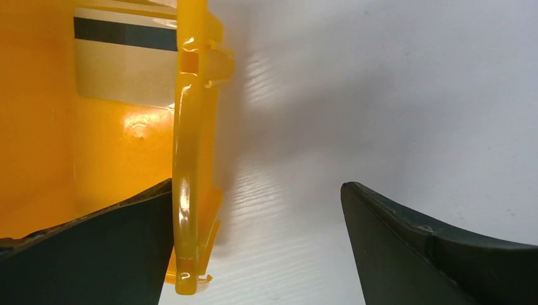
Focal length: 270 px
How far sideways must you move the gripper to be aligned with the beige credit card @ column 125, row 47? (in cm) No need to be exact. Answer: Left: 9 cm
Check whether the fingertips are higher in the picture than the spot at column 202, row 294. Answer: Yes
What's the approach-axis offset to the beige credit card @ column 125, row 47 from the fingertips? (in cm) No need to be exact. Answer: 8 cm
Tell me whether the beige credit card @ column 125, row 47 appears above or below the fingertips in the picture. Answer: Above
